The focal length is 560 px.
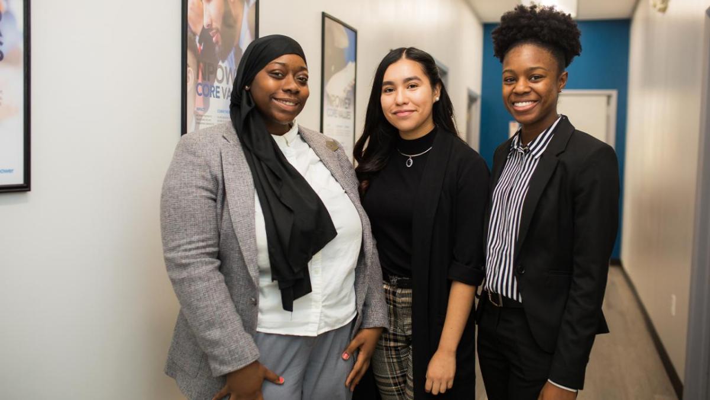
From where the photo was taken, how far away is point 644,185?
16.1ft

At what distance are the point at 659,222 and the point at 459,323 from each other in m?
3.03

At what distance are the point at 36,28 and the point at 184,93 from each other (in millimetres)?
529

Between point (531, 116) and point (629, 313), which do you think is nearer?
point (531, 116)

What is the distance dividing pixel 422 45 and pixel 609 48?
11.4 feet

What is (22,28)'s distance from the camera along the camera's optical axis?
1226 millimetres

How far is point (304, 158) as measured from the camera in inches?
56.5

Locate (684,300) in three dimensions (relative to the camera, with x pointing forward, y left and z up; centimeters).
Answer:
(295, -173, -53)

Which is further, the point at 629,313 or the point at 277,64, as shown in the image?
the point at 629,313

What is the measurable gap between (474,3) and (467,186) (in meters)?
5.42

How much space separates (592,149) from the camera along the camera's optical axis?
129 centimetres

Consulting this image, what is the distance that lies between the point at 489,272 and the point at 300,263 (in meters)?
0.51

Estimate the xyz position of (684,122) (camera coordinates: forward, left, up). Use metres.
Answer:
(3.07, -1.81, 0.42)

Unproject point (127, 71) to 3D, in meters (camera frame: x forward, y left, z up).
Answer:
(1.54, 0.62, 0.35)

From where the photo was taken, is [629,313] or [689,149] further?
[629,313]

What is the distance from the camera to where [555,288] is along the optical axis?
4.40 ft

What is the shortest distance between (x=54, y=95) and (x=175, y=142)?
468 millimetres

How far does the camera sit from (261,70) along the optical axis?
1.33 m

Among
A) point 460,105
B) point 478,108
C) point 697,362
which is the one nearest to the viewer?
point 697,362

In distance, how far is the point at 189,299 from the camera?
1176 millimetres

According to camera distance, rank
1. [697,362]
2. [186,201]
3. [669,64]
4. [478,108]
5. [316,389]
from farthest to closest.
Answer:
[478,108]
[669,64]
[697,362]
[316,389]
[186,201]

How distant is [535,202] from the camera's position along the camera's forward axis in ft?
4.35

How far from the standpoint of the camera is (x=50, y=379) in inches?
53.6
